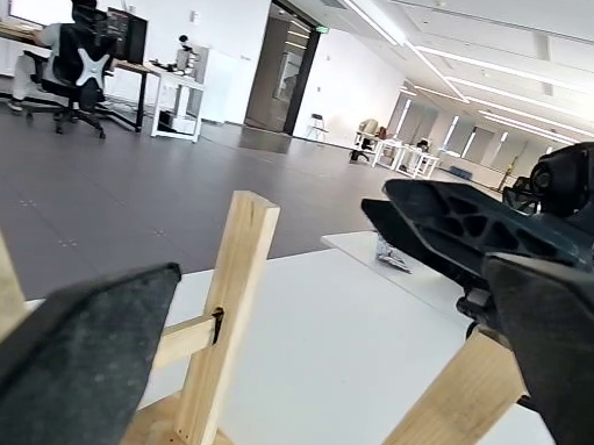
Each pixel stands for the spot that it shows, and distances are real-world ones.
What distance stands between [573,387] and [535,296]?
0.75 inches

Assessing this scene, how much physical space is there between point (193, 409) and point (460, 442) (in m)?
0.208

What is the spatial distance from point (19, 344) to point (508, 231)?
15.6 centimetres

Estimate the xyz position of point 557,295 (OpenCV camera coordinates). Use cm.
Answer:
(5.1, 1.4, 6.6)

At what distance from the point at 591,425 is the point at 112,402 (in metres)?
0.089

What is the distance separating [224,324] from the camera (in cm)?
25.1

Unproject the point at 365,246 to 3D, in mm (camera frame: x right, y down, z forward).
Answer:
(185, 66, 932)

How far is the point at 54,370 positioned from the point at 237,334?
20.7 centimetres

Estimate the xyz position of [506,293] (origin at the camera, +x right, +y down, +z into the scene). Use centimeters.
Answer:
(5.2, 1.8, 8.5)

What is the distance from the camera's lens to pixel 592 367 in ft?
0.189

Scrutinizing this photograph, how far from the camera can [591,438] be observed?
0.057m

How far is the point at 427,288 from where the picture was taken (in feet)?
2.674

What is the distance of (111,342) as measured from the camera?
0.224 feet

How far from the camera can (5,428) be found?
0.152 ft

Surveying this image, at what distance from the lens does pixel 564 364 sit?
2.52 inches

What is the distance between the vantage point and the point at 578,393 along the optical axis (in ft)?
0.198

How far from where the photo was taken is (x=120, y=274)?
0.261 feet
